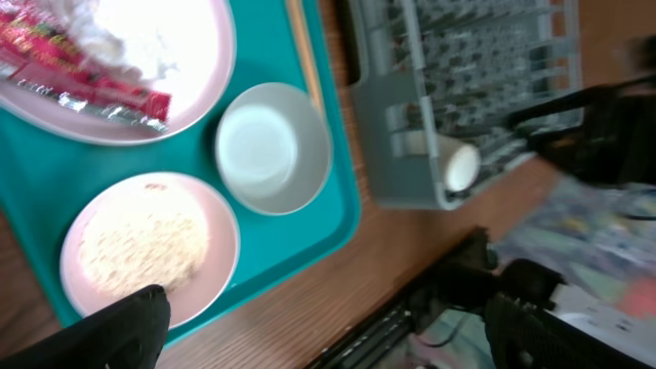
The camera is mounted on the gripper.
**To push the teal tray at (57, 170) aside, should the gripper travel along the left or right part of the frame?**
left

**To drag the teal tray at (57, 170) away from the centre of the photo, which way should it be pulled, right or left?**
left

